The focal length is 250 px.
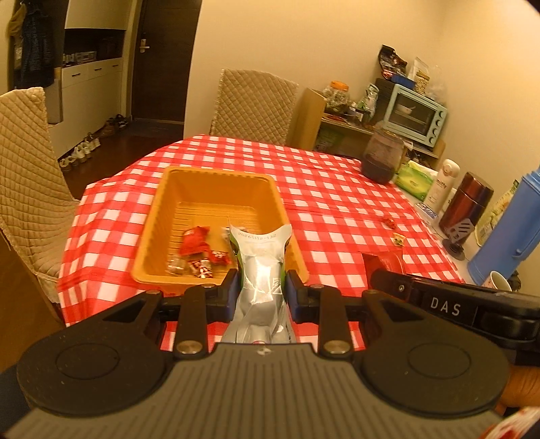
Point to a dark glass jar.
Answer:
(383, 162)

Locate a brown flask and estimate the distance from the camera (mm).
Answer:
[467,202], 544 mm

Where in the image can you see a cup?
(500, 282)

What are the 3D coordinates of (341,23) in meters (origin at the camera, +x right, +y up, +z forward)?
(0.497, 1.199, 1.196)

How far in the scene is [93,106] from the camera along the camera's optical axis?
2.046 meters

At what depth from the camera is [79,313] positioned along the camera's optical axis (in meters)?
0.300

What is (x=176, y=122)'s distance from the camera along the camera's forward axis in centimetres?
298.7

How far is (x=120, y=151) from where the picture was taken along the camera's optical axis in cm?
217.8

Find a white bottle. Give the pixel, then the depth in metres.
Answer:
(442, 184), 0.635 metres

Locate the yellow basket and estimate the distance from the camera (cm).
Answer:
(216, 179), 47.9 cm

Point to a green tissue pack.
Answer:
(414, 176)

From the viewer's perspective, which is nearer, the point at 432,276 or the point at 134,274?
the point at 134,274

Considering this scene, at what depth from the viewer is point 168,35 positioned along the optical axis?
92.51 inches

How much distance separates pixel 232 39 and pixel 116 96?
207.7 cm

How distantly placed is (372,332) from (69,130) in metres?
2.593

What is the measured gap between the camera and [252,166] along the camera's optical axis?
0.671 metres

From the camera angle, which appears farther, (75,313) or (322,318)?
(75,313)

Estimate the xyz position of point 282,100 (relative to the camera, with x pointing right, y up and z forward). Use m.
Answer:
(0.110, 0.621, 1.289)

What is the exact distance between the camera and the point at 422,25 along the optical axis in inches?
44.77

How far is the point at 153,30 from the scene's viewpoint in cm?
229.0

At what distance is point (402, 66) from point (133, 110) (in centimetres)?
314.2

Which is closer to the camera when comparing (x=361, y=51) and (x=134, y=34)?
(x=361, y=51)

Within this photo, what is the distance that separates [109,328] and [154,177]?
21.00 inches
